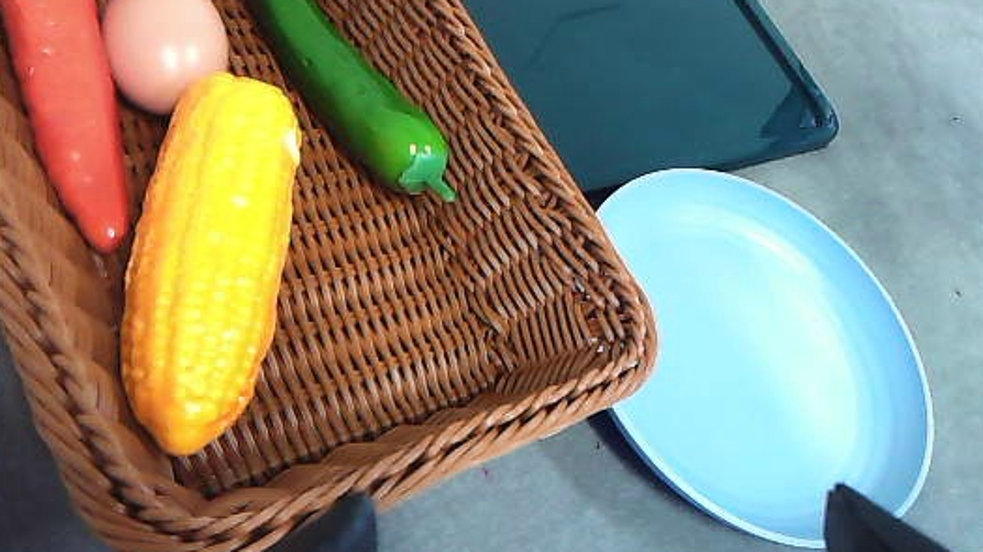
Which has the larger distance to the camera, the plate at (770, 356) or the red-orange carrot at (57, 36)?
the plate
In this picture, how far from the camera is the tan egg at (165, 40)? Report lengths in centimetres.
30.8 cm
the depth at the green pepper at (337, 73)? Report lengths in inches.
13.8 in
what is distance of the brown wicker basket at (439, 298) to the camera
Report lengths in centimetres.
35.1 cm
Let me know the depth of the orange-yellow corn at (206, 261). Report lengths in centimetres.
26.6 cm
